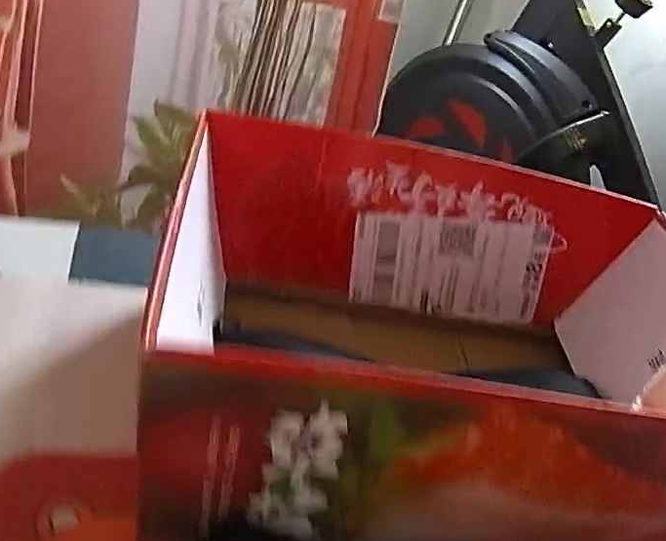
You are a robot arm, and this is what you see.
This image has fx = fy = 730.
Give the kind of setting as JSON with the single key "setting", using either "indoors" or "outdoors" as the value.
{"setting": "indoors"}

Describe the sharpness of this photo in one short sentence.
The photo is somewhat blurry, and the small print can't be read clearly.

Can you tell how far the red cardboard box near [477, 499] is from the camera (cm)? Leave out the unit.
27.3

Compared with the spot at pixel [321, 179], is the point near [582, 79] farther from the camera? True or false?
True

33 centimeters — is the spot at pixel [355, 421] closer than that to the camera? True or false?
True

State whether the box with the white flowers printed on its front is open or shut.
Open at the top

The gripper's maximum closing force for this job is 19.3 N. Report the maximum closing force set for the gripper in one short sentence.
The gripper's maximum closing force is 19.3 N.

